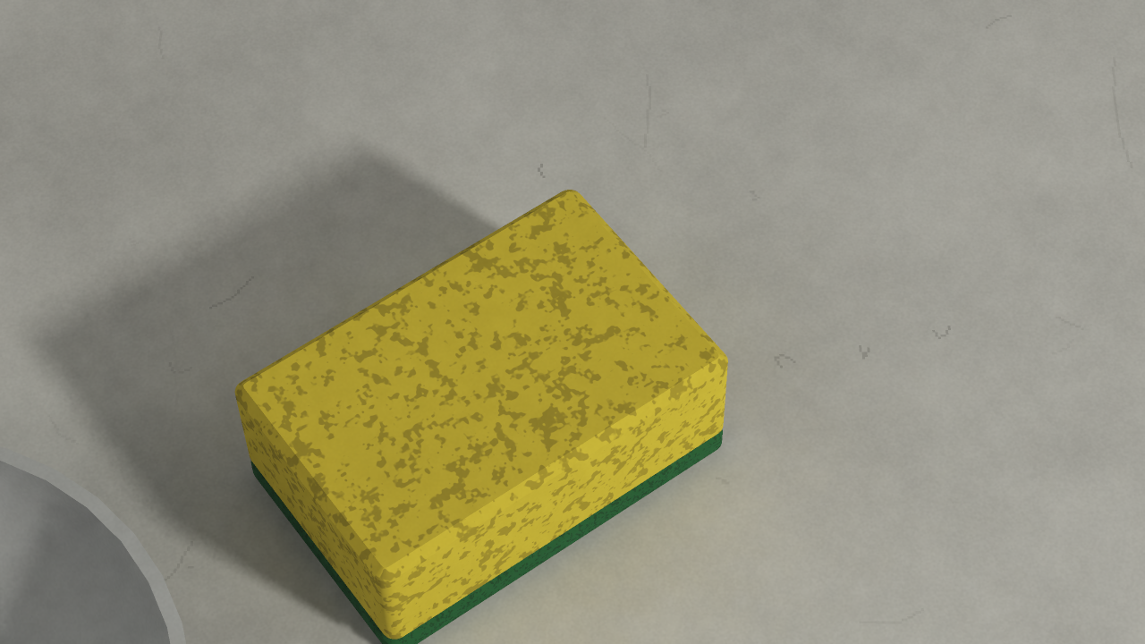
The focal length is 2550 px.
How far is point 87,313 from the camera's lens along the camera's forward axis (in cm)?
57.8

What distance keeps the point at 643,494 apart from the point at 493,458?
0.046 meters

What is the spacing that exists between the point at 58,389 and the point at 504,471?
115 mm

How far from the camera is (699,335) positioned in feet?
1.742

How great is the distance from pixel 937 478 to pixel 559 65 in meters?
0.141

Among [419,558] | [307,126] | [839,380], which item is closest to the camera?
[419,558]

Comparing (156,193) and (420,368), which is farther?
(156,193)

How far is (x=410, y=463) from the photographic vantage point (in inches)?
20.27

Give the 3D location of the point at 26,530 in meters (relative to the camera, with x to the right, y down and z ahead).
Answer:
(-0.112, 0.043, 0.525)

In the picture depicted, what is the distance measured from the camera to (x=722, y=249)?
0.586 metres

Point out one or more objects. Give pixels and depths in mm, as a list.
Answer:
- sponge (484, 417): 521 mm

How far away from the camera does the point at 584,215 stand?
1.799ft

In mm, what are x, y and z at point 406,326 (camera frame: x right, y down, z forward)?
(-35, 1, 533)

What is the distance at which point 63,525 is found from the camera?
0.519 m

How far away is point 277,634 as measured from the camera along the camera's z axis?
1.751 ft

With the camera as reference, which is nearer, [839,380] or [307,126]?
[839,380]

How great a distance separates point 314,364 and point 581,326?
0.056 m

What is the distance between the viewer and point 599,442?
1.701 ft
